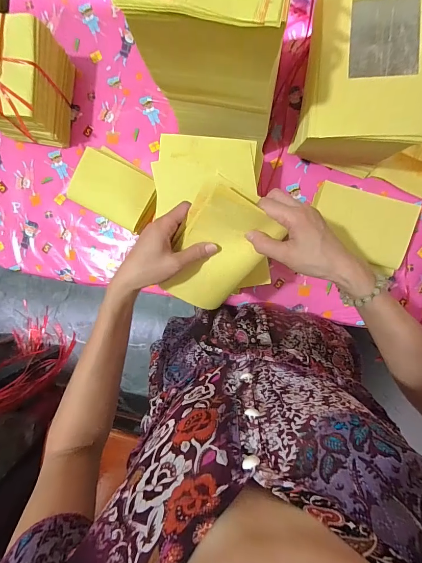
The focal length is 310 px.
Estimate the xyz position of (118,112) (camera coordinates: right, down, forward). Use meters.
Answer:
(-0.189, -0.343, 0.628)

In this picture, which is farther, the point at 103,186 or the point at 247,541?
the point at 103,186

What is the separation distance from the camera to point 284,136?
1.998ft

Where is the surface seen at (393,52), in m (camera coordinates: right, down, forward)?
(0.248, -0.311, 0.419)

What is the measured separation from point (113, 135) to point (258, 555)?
0.689 meters

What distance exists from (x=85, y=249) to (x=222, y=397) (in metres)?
0.493

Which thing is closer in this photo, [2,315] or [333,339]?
[333,339]

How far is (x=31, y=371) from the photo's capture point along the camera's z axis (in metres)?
1.183

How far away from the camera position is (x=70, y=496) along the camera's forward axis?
323 mm

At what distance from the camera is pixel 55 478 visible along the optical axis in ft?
1.037

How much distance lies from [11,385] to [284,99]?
3.979 ft

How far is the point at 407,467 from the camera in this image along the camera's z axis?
195mm

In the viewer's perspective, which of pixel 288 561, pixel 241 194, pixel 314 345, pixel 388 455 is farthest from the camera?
pixel 314 345

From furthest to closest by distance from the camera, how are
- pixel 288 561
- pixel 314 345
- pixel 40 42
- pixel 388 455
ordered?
pixel 40 42
pixel 314 345
pixel 388 455
pixel 288 561

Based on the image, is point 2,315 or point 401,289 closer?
point 401,289

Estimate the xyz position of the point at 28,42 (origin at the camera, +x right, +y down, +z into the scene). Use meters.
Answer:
(-0.295, -0.386, 0.501)

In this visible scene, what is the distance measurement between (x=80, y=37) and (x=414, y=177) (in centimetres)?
71.2

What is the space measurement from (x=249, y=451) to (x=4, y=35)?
0.681 m

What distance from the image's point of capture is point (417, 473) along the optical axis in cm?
19.1

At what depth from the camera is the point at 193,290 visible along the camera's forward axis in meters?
0.416

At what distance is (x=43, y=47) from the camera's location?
51.9 centimetres

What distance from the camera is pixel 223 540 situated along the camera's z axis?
0.556ft

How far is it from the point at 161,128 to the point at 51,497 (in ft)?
2.035
